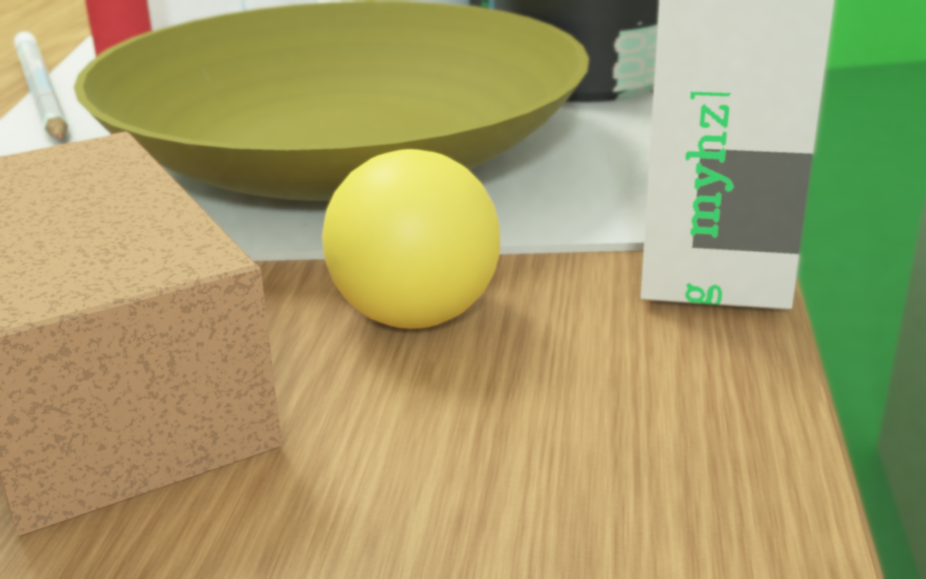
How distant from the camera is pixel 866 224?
211.6 centimetres

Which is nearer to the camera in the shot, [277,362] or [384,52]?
[277,362]

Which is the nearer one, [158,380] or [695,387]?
[158,380]

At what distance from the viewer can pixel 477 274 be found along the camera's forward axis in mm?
261

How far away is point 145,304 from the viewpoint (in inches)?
8.04

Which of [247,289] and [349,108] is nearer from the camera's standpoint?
[247,289]

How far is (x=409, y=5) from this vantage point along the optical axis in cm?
43.4

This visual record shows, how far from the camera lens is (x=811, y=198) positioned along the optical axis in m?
2.232

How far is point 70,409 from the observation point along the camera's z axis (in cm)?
20.5

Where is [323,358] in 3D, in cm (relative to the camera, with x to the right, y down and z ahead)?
(-3.4, 1.7, 26.7)

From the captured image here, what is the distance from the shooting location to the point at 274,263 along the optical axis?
313 millimetres

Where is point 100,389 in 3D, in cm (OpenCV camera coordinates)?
(-6.8, 1.9, 20.7)

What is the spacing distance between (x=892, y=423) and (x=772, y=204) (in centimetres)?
126.3

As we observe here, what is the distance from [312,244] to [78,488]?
0.397 feet

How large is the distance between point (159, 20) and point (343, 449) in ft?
1.084

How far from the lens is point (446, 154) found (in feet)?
1.009

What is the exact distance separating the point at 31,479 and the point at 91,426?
15 millimetres
